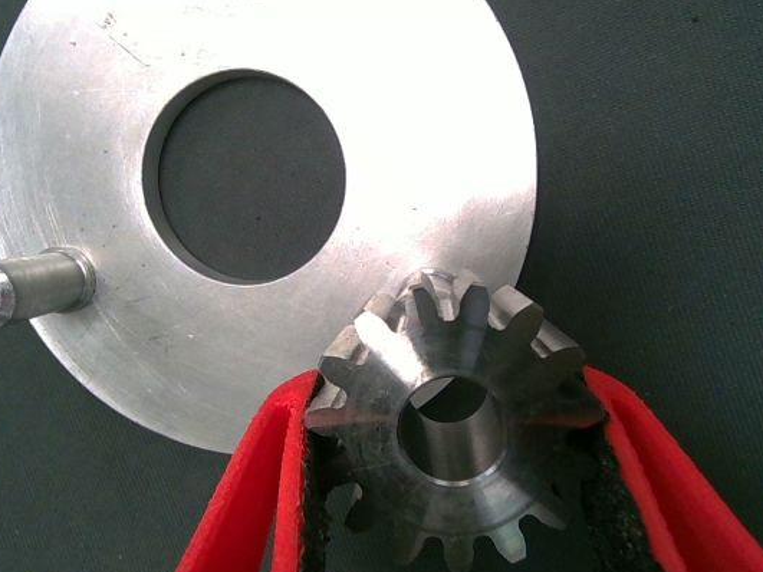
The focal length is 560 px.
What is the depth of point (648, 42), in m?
0.121
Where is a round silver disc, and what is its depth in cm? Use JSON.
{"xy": [365, 15], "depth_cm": 12.0}
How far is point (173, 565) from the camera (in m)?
0.149
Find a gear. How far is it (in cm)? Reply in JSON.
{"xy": [451, 400], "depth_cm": 12.5}
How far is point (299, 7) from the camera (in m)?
0.122
